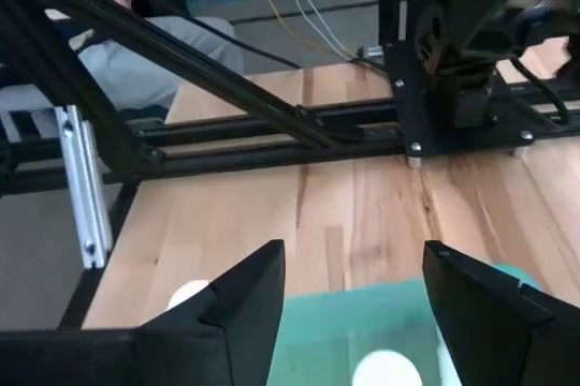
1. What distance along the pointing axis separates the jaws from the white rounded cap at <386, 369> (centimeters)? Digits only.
4.2
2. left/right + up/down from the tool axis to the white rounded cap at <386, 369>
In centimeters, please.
2.0 to the right / 9.4 down
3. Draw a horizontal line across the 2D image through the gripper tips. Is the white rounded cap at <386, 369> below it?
yes
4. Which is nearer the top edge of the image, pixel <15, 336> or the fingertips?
the fingertips
